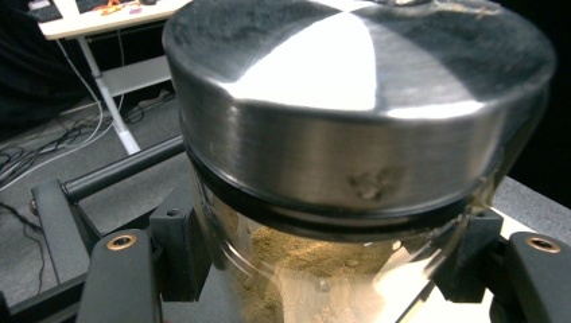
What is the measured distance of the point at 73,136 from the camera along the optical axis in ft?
5.75

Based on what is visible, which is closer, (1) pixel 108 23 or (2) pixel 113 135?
(1) pixel 108 23

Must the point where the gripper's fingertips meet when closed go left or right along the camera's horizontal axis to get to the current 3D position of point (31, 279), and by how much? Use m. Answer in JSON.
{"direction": "left", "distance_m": 0.963}

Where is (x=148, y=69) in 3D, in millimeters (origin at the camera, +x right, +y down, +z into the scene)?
(-801, -542, 1703)

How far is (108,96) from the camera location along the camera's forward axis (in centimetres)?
160.6

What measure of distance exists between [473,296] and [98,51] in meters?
1.92

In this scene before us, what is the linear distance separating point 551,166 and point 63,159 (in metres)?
2.33

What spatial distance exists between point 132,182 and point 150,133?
417 millimetres

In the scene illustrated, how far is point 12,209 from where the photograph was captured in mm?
1341

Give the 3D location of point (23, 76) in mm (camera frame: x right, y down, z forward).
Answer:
(-1388, -454, 1537)

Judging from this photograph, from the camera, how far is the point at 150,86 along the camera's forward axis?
2.02m

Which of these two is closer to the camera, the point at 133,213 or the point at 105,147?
the point at 133,213

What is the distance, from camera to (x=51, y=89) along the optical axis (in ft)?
5.43

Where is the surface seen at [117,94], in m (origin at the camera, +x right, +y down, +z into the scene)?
(-0.975, -0.389, 1.688)

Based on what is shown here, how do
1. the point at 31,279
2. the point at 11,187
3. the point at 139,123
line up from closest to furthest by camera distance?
the point at 31,279 < the point at 11,187 < the point at 139,123

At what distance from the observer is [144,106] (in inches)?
78.60

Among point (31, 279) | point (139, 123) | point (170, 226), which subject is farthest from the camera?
point (139, 123)

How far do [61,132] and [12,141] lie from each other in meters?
0.24

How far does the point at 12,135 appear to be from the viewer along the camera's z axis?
1.67 m

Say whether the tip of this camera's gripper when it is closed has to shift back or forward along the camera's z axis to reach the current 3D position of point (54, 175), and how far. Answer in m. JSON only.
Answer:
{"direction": "forward", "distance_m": 1.394}

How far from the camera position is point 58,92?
1684 millimetres

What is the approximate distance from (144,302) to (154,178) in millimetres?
1564

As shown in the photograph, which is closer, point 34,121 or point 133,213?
point 133,213

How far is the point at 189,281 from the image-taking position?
7.6 cm

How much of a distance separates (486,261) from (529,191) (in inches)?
62.17

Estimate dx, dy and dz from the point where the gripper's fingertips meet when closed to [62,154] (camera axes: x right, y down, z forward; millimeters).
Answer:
(-1269, -51, 1522)

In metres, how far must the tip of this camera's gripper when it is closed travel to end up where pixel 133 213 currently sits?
1.40
